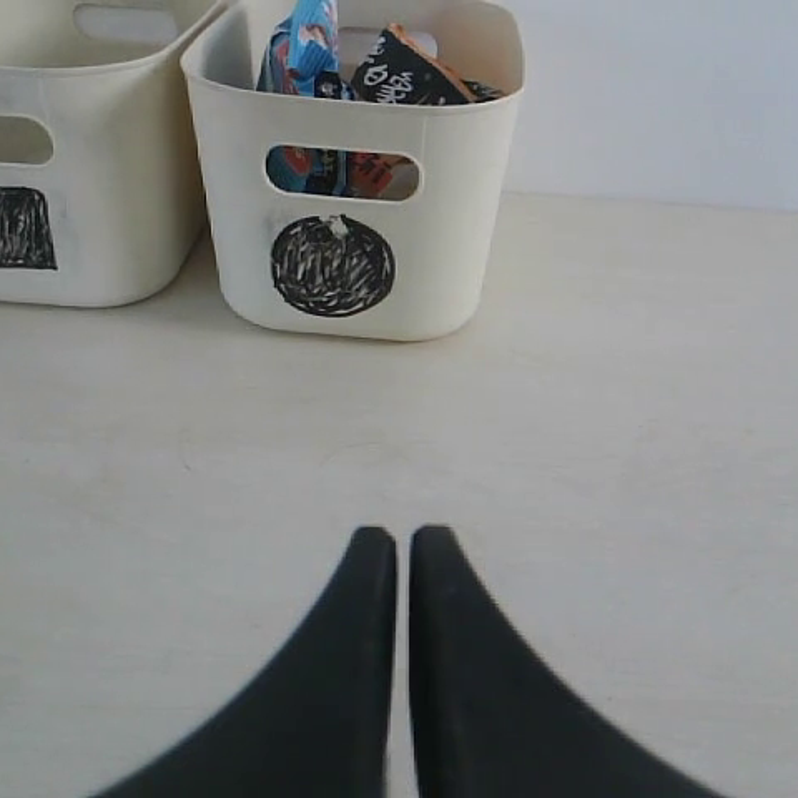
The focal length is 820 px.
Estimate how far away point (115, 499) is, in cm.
36.5
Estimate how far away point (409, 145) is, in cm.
39.1
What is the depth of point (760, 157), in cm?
62.8
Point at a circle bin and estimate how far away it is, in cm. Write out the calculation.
Location: (424, 241)
Endpoints: (203, 170), (504, 170)
Size in pixels = 504 - 203 = 301 px
Actual size ≈ 15.7 cm
Depth = focal length · actual size / size in pixels = 820 · 15.7 / 301 = 42.8 cm
